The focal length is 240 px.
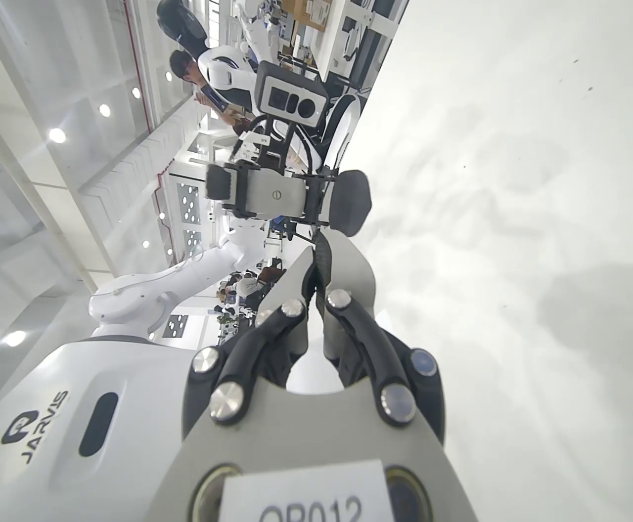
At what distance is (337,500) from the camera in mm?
43

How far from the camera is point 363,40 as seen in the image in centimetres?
196.8

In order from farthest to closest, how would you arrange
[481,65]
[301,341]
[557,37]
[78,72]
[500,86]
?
[78,72]
[481,65]
[500,86]
[557,37]
[301,341]

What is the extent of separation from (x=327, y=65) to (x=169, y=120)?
17.356 feet

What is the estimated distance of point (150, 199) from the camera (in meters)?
4.941

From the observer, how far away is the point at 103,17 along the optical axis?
3.397 m

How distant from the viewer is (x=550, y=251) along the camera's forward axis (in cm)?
16.0

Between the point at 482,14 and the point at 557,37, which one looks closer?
the point at 557,37

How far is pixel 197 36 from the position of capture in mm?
1282

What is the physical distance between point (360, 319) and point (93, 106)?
5.661 metres

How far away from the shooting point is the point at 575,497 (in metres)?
0.128

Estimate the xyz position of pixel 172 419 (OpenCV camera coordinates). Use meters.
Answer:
(-0.227, 0.259, 0.331)

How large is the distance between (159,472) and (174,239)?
688.3cm

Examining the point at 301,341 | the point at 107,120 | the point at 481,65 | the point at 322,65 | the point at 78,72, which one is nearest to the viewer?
the point at 301,341

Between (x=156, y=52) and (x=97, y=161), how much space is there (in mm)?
2433

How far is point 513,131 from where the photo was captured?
7.64 inches

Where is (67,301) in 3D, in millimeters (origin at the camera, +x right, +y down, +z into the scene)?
(-4627, 952, 3945)

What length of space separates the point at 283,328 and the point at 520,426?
8.01 inches

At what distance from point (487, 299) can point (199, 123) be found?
279.39 inches

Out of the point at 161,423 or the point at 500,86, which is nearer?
the point at 500,86

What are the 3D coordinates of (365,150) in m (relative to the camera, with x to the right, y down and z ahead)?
(0.091, -0.203, 0.454)

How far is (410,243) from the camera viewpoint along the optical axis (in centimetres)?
29.5

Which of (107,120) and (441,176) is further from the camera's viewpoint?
(107,120)
